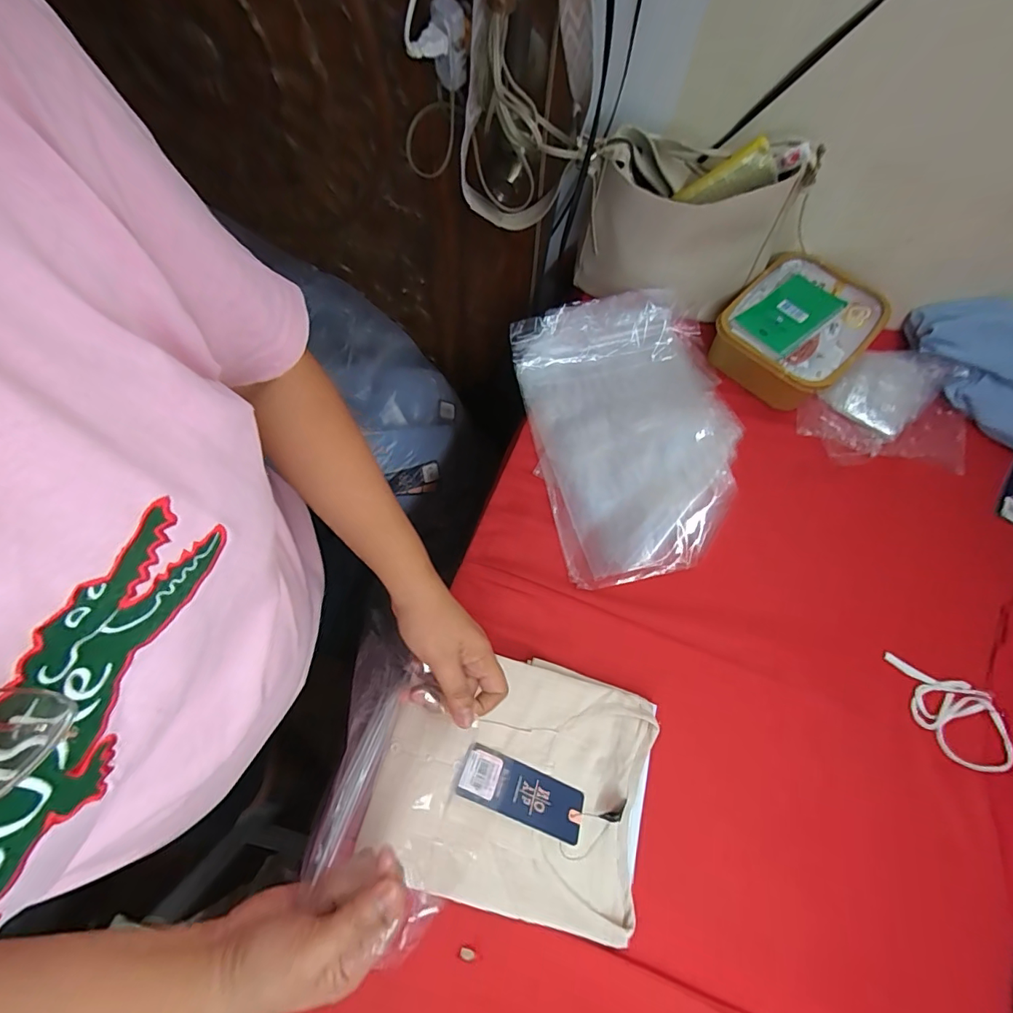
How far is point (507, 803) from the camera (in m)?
0.42
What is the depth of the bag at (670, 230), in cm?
60.1
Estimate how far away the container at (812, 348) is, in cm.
63.6
